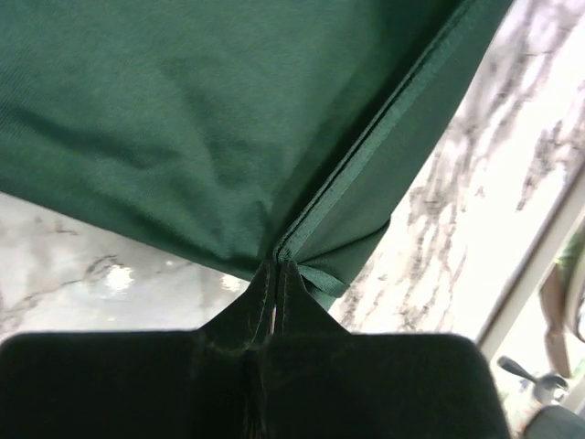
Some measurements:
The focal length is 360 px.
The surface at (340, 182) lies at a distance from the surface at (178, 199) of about 7 cm.
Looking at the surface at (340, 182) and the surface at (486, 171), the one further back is the surface at (486, 171).
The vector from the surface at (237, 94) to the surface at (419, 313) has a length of 19 cm.
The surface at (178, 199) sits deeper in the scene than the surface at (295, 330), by 6 cm.
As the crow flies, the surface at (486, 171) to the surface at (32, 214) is 24 cm.
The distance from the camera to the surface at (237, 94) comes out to 14 cm.
